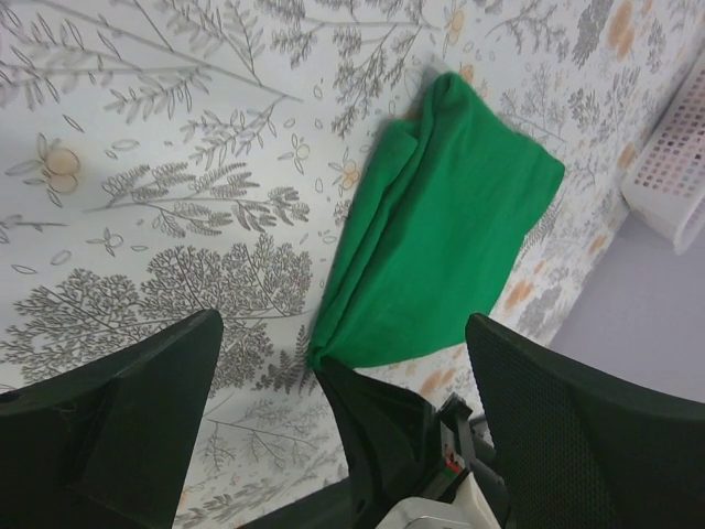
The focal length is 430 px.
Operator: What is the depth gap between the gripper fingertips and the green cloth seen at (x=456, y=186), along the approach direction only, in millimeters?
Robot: About 143 millimeters, forward only.
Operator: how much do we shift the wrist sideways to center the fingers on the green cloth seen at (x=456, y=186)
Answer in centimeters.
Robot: Approximately 7.5 centimeters to the right.
